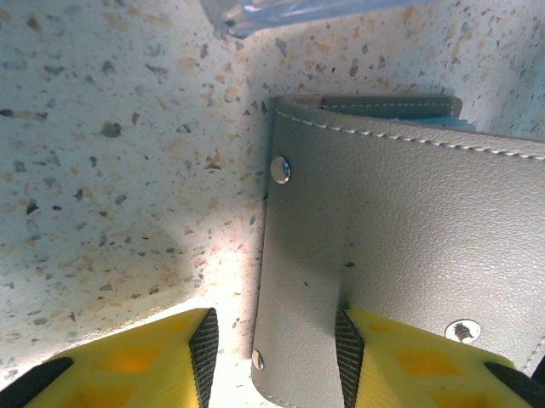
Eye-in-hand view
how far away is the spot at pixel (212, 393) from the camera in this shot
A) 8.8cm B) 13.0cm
B
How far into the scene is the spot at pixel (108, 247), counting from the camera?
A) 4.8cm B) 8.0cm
B
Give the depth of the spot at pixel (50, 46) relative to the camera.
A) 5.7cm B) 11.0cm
A
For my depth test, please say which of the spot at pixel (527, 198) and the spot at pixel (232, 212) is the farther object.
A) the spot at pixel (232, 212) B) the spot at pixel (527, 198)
A
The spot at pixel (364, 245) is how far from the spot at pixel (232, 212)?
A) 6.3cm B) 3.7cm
B
